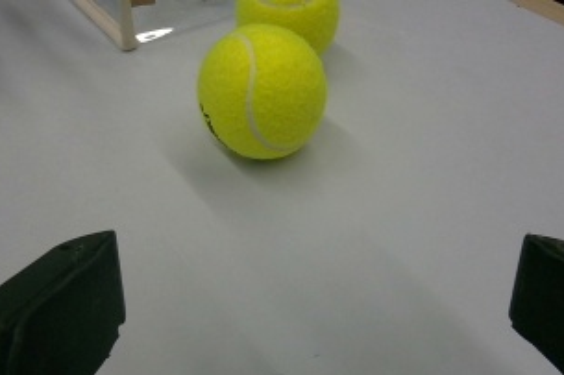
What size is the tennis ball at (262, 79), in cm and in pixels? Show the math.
True size: about 6.2 cm
Edge pixels: (262, 24), (262, 157)
Size in pixels = 157 - 24 = 133 px
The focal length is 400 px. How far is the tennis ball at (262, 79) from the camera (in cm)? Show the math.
Depth = focal length * true size / size in pixels = 400 * 6.2 / 133 = 18.6 cm
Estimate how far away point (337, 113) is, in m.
0.26
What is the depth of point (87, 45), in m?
0.29
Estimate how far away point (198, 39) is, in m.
0.30
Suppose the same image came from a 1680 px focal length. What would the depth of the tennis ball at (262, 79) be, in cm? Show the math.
Depth = focal length * true size / size in pixels = 1680 * 6.2 / 133 = 78.3 cm
